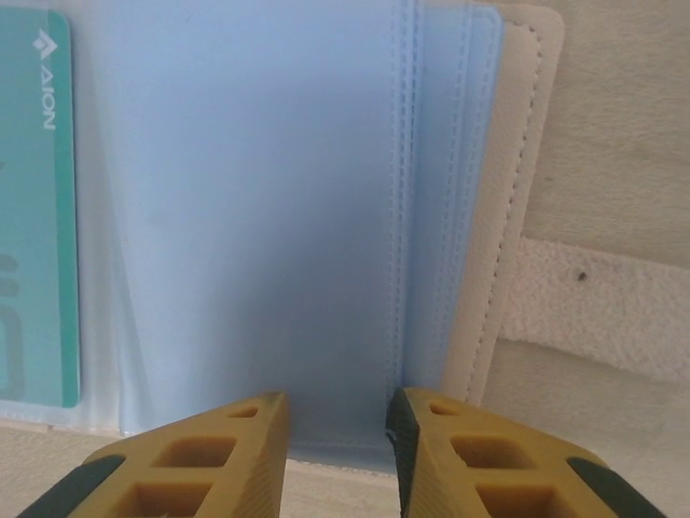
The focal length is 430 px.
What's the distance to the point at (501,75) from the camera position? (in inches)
Approximately 3.2 in.
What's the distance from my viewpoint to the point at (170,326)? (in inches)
Approximately 4.0 in.
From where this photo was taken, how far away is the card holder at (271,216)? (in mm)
Approximately 91 mm.
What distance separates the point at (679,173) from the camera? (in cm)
Approximately 8.2 cm.
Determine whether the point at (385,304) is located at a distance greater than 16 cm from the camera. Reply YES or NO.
NO.
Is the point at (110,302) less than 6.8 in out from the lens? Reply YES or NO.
YES.
